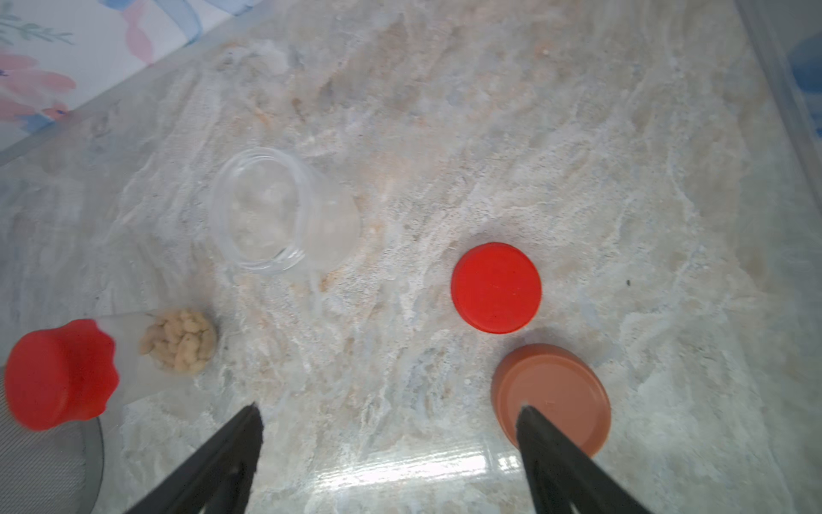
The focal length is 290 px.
Question: How far must I push the gripper forward so the fingertips line up with the brown lid at (540, 375)?
(1) 100 mm
(2) 173 mm
(3) 34 mm
(4) 58 mm
Answer: (1)

Question: Which direction and how far sideways to align the fingertips with the brown lid at (540, 375)?
(1) right by 114 mm
(2) left by 114 mm
Answer: (1)

Question: Please report the left/right offset of the red lid at (495, 281) from the gripper.
(1) left by 78 mm
(2) right by 78 mm
Answer: (2)

